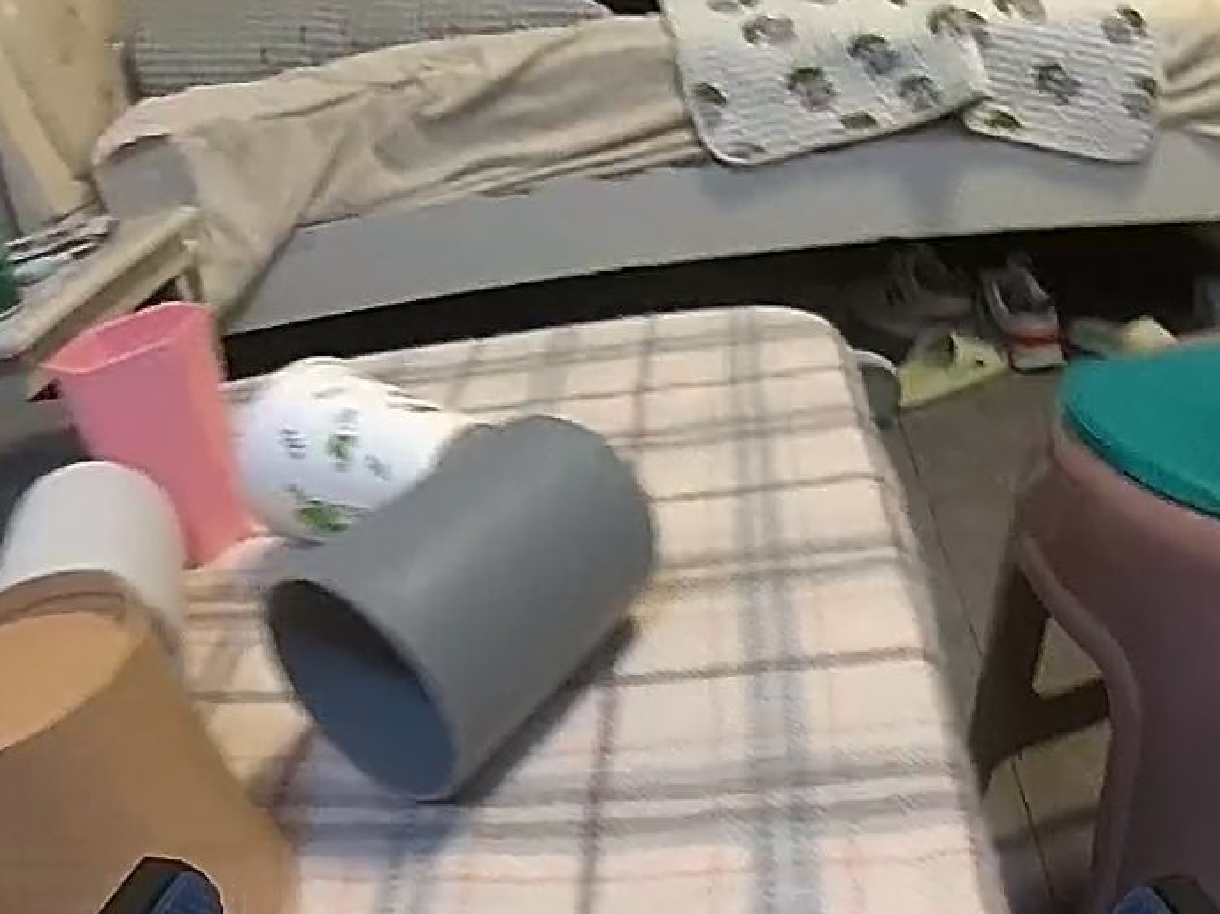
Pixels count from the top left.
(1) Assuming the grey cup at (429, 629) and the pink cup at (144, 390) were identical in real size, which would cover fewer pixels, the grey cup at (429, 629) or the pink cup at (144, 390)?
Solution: the pink cup
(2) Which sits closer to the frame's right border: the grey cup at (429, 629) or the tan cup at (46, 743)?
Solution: the grey cup
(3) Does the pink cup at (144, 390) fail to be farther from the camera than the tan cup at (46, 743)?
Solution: no
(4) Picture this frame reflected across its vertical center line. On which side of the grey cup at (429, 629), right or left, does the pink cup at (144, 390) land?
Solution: right
